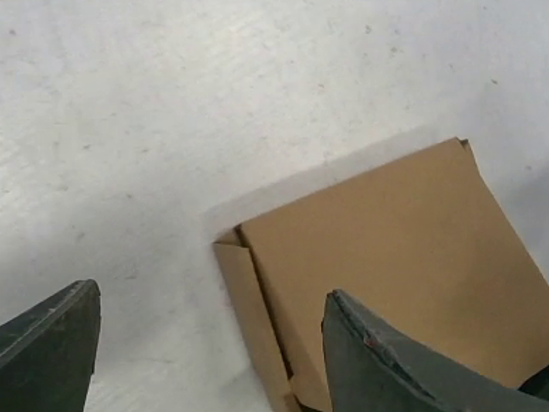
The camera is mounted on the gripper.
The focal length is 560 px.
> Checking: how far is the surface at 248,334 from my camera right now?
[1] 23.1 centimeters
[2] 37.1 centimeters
1
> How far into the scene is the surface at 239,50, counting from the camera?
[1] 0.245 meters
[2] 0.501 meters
1
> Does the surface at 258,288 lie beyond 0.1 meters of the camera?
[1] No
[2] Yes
2
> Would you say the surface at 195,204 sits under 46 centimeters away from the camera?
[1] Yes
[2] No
1
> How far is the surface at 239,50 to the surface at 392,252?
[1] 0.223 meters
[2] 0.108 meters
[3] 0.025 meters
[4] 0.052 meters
2
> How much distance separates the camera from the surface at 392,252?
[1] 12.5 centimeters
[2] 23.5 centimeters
2
